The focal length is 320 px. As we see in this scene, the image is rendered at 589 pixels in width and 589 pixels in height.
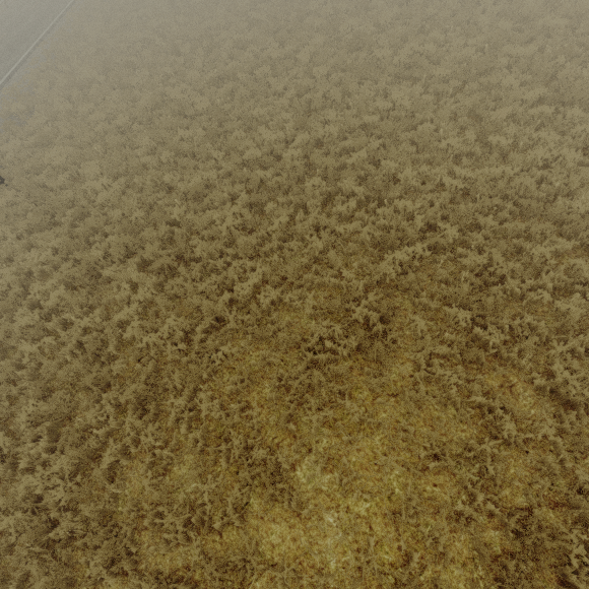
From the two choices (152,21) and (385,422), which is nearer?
(385,422)

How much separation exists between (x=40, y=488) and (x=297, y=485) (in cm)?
469

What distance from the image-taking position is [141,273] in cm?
864

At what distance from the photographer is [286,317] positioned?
299 inches

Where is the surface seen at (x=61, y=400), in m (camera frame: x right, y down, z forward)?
(-5.07, 2.31, 6.97)

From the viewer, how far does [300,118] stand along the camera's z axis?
36.0 ft

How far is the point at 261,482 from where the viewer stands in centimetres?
576

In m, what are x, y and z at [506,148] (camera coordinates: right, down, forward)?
(5.88, -4.04, 9.18)

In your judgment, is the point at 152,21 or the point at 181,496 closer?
the point at 181,496

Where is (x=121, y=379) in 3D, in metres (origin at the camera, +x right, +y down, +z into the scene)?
(-3.97, 1.95, 7.37)

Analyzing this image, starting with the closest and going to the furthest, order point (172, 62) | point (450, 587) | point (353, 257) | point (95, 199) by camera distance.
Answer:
point (450, 587)
point (353, 257)
point (95, 199)
point (172, 62)

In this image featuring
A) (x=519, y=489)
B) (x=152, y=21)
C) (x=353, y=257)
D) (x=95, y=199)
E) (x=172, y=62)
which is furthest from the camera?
(x=152, y=21)

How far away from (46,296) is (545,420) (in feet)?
39.0

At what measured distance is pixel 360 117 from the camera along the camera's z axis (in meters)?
11.0

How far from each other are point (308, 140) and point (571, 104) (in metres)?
7.82

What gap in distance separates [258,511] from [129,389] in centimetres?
342

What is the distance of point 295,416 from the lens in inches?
249

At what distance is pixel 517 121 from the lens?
9.84 meters

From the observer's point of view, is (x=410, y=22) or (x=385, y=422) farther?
(x=410, y=22)

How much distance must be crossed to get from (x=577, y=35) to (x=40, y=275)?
2014 cm

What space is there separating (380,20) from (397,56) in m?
2.87

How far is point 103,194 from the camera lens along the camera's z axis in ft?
34.9

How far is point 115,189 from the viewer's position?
422 inches
